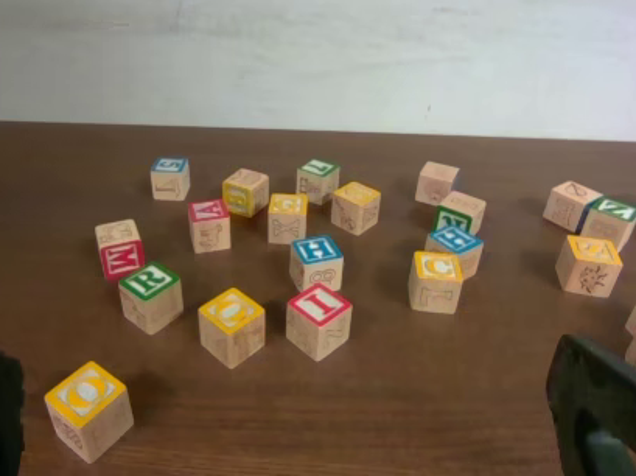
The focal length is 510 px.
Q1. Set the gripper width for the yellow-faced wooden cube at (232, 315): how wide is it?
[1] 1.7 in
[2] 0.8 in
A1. 1

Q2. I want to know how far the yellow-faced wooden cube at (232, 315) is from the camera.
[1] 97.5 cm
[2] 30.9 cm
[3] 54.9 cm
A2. 2

